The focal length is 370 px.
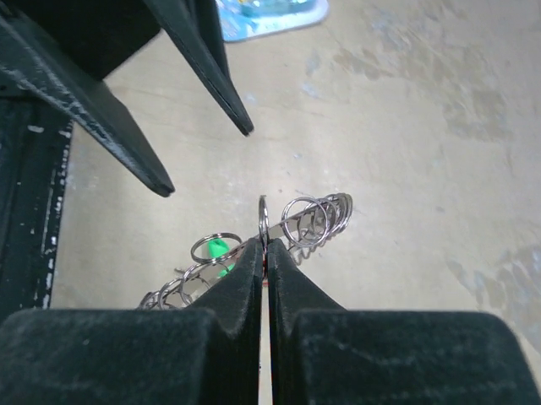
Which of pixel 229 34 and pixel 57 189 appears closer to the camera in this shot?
pixel 57 189

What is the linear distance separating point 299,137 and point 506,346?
36.8 cm

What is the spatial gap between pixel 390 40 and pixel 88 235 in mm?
409

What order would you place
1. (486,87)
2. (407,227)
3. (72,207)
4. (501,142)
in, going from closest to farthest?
(72,207), (407,227), (501,142), (486,87)

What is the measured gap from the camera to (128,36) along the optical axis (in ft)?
0.56

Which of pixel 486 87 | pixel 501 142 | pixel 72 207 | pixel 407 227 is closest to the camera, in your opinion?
pixel 72 207

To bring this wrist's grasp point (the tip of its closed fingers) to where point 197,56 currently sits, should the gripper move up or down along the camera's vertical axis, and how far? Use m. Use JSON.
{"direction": "up", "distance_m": 0.068}

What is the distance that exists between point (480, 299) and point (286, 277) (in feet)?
1.05

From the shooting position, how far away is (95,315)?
3.4cm

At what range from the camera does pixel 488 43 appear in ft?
1.55

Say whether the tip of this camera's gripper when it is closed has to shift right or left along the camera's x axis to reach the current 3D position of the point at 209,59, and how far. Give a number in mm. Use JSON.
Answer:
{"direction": "left", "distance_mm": 19}

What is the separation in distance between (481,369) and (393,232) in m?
0.34

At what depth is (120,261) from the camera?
0.32 meters

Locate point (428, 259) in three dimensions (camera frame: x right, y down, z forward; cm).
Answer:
(15.2, 5.5, 35.3)

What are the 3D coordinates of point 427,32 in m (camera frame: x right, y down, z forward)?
(0.200, -0.217, 0.469)

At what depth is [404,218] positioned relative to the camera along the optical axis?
14.44 inches

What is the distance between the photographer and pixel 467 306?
0.34 meters

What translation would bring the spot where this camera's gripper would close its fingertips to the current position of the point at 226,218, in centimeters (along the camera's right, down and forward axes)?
(-3.9, -0.2, 19.9)

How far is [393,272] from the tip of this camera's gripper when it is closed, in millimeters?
233

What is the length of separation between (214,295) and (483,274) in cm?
34.9

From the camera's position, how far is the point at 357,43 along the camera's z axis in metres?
0.45

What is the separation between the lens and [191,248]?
33.1cm

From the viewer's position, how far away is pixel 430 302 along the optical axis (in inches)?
13.28

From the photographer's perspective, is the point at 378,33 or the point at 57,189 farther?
the point at 378,33

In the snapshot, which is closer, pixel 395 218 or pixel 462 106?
pixel 395 218

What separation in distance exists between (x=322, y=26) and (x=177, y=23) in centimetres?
37.9

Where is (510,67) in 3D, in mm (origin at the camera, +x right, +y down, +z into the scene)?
(303, -171, 462)
